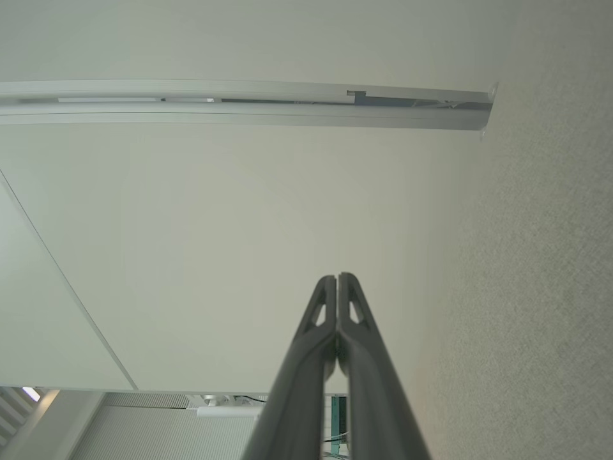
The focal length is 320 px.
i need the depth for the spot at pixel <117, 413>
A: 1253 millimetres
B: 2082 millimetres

B

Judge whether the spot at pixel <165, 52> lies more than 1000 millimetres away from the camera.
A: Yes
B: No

B

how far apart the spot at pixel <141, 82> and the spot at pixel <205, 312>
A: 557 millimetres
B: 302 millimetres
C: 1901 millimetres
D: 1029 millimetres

A

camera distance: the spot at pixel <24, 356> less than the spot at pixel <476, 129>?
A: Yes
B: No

B

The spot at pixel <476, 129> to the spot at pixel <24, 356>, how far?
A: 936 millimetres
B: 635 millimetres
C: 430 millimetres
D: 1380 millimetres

D

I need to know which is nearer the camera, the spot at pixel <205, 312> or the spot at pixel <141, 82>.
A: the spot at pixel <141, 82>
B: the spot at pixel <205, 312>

A

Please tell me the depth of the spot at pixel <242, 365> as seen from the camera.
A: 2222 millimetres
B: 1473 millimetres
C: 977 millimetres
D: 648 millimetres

C

